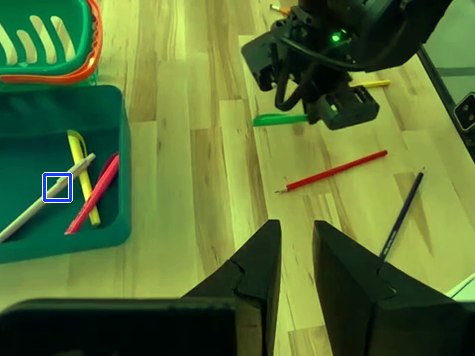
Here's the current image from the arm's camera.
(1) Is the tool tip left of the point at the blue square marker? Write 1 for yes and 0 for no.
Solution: 0
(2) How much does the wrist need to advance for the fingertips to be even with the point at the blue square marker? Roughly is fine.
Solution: 0.24 m
